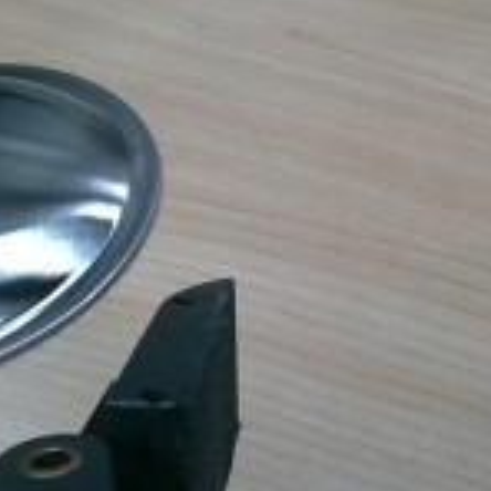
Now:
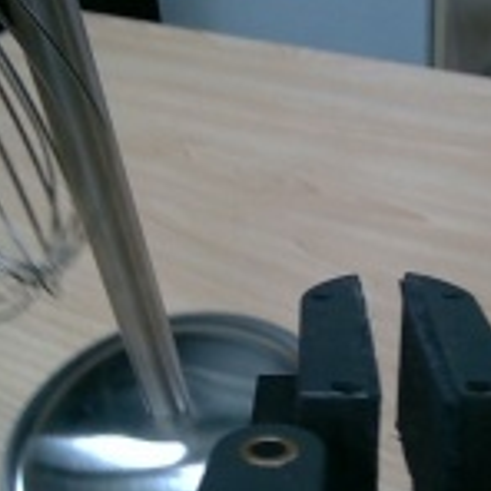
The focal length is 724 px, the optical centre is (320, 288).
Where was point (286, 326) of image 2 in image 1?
[88, 78]
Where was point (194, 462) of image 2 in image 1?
out of view
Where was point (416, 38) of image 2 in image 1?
out of view
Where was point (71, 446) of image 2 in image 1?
out of view
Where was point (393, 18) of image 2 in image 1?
out of view
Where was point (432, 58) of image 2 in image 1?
out of view
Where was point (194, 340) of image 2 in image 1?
out of view
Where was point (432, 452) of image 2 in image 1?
on the gripper
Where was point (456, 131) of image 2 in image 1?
out of view
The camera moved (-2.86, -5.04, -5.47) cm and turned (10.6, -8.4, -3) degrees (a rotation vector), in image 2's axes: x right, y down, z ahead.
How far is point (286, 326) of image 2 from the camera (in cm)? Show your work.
Match in image 1: (88, 78)
Lens distortion: small
With the camera's turn undone = (88, 78) rotated by (-10.6, 8.4, 3) degrees = (214, 214)
Shift in y = 214 - 326 = -112 px
Pixels from centre = 214 - 288 = -74 px
Depth = (focal length · move down - pixels from centre · move ahead) / shift = (724 · (-5.04) - (-74) · (-5.47)) / (-112) = (-3648.96 - 404.78) / (-112) = -4053.74 / (-112) = 36.2 cm
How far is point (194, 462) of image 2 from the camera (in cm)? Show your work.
Match in image 1: out of view, so can't triangulate
Estimated depth ≈ 28.6 cm
